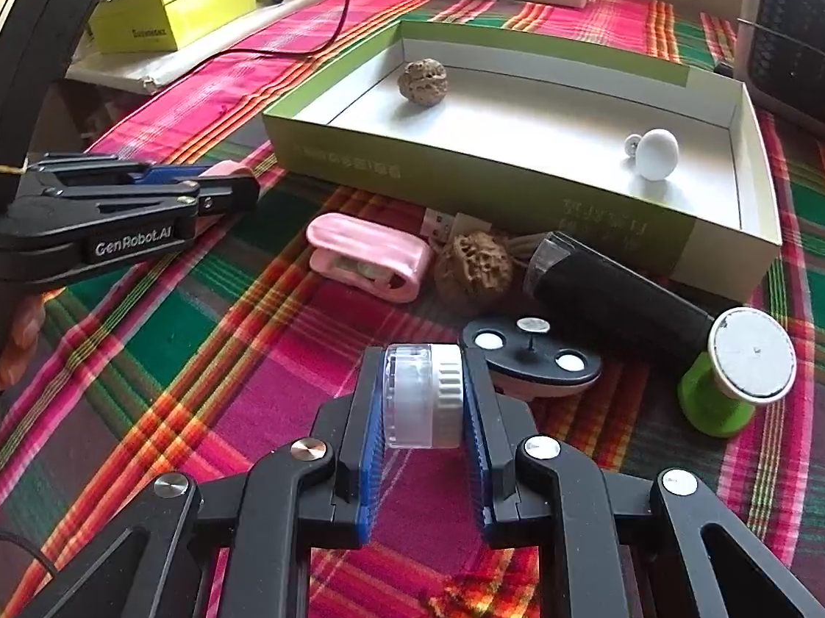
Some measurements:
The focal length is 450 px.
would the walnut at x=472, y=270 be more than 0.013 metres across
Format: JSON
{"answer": true}
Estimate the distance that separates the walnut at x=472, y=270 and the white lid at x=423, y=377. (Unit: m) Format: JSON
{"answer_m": 0.059}
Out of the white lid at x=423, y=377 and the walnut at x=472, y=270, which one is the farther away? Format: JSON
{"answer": "walnut"}
